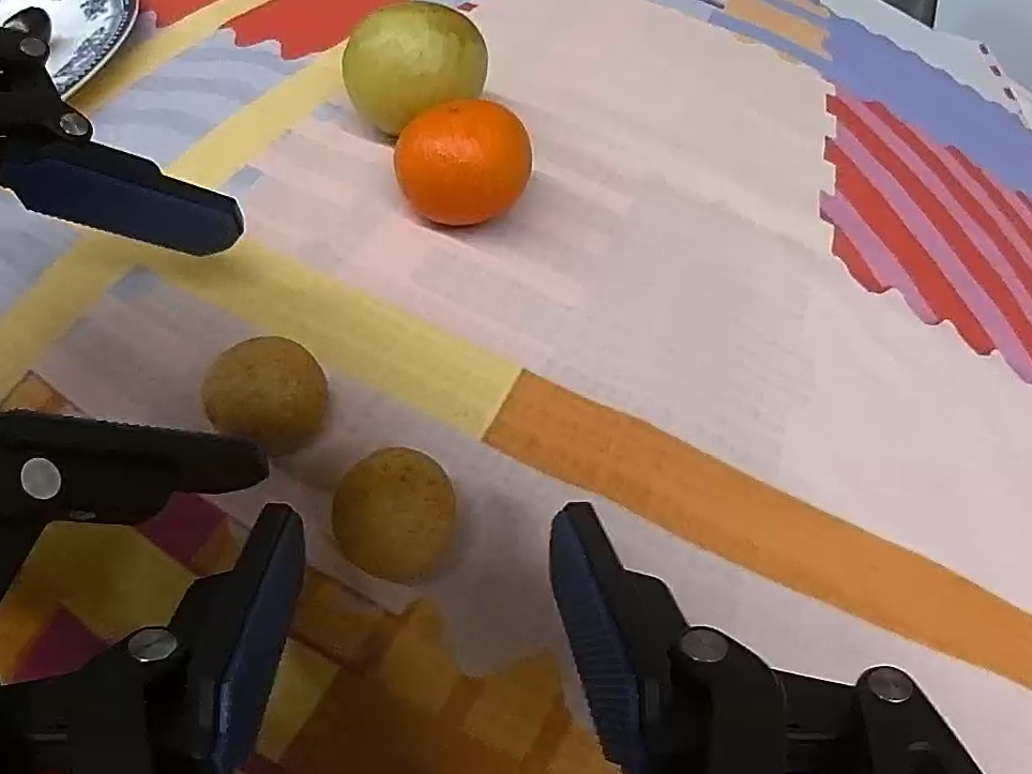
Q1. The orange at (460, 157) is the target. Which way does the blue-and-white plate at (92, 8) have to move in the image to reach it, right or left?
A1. right

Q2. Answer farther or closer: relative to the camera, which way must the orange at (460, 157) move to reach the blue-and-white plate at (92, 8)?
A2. farther

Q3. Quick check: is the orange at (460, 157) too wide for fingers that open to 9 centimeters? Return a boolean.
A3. False

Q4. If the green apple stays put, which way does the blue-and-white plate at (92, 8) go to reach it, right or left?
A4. right

